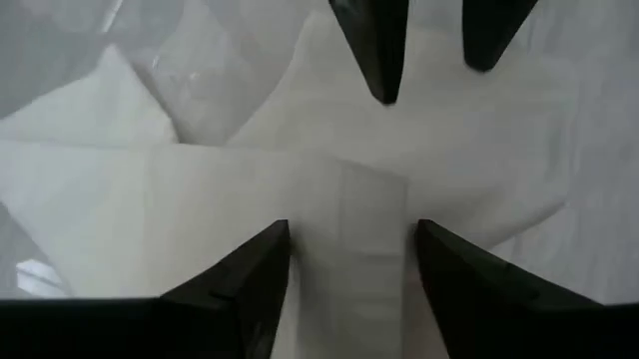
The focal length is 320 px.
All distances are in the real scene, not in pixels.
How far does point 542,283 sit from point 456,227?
87 millimetres

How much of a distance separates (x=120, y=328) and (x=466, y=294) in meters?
0.069

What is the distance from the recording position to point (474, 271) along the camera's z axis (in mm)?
70

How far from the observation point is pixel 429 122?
0.165m

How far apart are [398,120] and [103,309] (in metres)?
0.155

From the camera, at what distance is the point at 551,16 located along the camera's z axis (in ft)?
0.513

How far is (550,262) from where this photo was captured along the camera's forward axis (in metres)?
0.139

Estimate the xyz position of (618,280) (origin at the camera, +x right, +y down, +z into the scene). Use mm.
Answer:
(122, 41, 132)

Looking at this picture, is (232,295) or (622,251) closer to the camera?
(232,295)

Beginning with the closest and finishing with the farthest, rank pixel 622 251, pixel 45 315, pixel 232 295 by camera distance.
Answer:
pixel 45 315, pixel 232 295, pixel 622 251

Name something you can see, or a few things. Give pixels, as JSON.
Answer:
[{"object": "cloth", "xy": [209, 189]}]

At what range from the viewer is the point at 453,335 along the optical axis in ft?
0.266

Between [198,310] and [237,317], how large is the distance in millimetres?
15

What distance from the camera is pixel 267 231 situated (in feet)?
0.303

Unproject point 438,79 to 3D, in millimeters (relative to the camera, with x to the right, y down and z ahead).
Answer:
(61, -52, 165)

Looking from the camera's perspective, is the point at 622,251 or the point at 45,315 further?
the point at 622,251

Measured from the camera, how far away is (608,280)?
0.133 metres

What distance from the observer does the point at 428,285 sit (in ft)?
0.307
